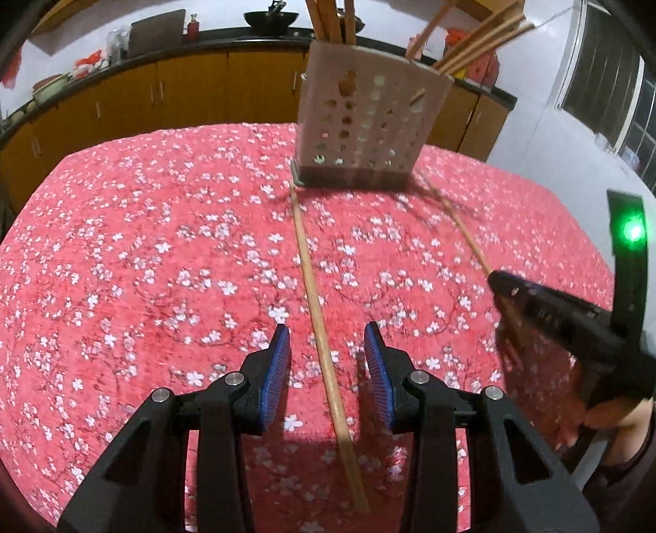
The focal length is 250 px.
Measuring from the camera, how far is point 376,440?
112 mm

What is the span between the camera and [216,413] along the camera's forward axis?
60mm

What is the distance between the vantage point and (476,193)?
0.321 meters

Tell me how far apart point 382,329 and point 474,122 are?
1884mm

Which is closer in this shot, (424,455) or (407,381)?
(424,455)

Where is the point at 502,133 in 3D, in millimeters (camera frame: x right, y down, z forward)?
(1363, -1036, 1417)

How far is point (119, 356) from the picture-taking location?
11.0 centimetres

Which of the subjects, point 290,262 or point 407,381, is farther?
point 290,262

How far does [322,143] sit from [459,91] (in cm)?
162.4

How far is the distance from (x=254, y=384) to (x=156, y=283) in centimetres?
12.1

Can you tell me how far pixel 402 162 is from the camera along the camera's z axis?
24.4 cm

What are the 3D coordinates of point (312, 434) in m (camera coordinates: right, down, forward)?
(-0.008, 0.087, 0.111)

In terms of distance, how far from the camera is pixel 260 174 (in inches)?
9.73

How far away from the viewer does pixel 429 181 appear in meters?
0.306

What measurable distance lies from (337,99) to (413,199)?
140mm

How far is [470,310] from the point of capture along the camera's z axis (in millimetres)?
180

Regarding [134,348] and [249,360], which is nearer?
[249,360]

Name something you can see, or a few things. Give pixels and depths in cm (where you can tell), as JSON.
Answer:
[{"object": "window", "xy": [615, 90]}, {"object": "pale perforated utensil holder", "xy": [370, 119], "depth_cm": 19.6}]
